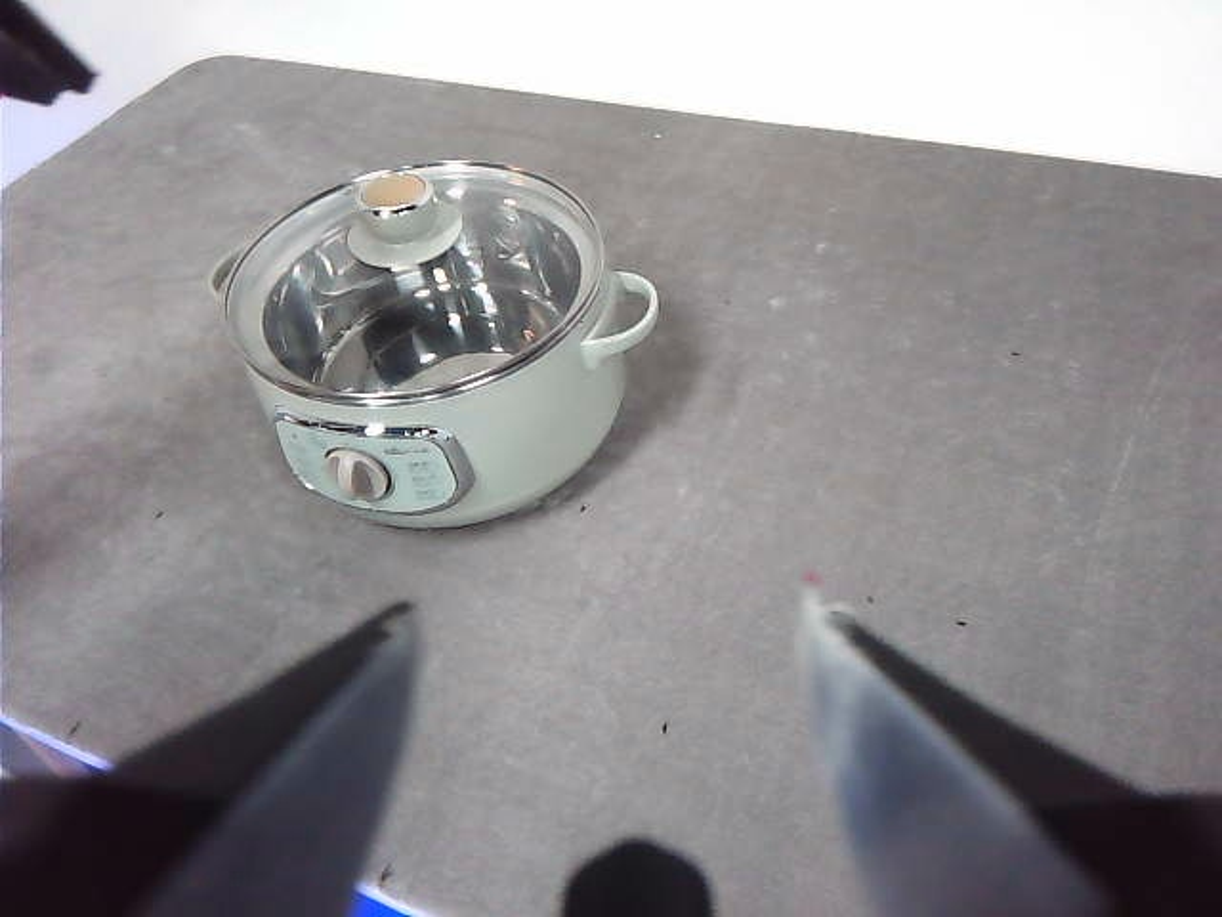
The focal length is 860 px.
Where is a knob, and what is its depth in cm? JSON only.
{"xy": [363, 478], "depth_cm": 50.0}
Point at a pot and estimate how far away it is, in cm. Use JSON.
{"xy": [422, 319], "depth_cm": 62.9}
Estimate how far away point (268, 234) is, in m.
0.567
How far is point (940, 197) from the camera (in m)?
0.768
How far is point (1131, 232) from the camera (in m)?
0.716
